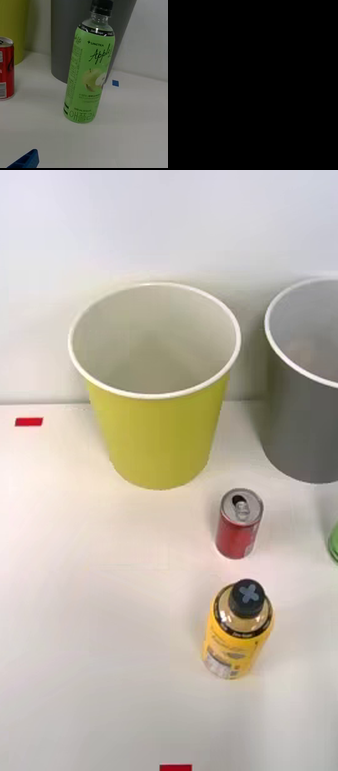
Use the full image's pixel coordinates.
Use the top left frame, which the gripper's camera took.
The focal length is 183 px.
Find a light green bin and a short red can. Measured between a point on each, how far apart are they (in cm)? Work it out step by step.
Light green bin: at (11, 6), depth: about 37.9 cm
Short red can: at (4, 69), depth: about 30.4 cm
Difference across the image: about 14.8 cm
Depth difference = 37.9 - 30.4 = 7.5 cm
Distance = sqrt(difference across the image^2 + depth difference^2) = sqrt(14.8^2 + 7.5^2) = 16.6 cm
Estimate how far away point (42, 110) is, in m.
0.340
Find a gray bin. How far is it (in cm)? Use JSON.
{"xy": [71, 24], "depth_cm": 37.2}
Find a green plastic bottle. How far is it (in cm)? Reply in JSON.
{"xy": [88, 69], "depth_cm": 27.7}
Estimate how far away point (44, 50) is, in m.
0.576
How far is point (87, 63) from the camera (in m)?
0.272
